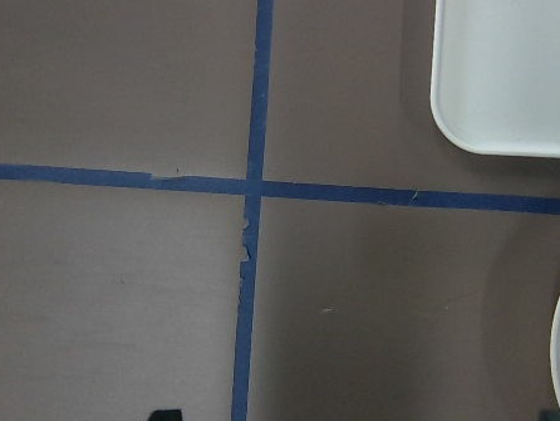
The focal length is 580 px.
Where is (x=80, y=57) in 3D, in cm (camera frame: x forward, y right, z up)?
(36.7, -12.2, 9.4)

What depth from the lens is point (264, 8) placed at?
35.8cm

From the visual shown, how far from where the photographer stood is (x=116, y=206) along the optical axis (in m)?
0.370

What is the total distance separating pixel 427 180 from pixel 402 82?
0.062 meters

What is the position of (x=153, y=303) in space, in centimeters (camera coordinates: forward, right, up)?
(37.1, -7.9, -5.9)

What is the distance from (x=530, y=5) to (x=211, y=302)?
26.7 centimetres

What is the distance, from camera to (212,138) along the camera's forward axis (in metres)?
0.364

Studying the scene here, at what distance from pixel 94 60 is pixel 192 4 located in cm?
7.0

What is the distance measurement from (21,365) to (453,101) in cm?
31.8

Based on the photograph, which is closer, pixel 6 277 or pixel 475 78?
pixel 475 78

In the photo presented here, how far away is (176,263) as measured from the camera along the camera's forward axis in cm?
36.9

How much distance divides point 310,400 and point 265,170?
0.486 ft

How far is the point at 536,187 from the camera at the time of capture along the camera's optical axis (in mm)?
353

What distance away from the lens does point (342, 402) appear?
0.367 metres

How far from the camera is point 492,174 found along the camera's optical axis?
13.94 inches

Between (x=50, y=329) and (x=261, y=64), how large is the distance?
213mm

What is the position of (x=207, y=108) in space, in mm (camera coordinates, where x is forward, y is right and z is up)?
(364, -44, 63)

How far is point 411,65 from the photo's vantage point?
13.94 inches

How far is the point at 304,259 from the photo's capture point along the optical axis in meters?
0.364

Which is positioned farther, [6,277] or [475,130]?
[6,277]
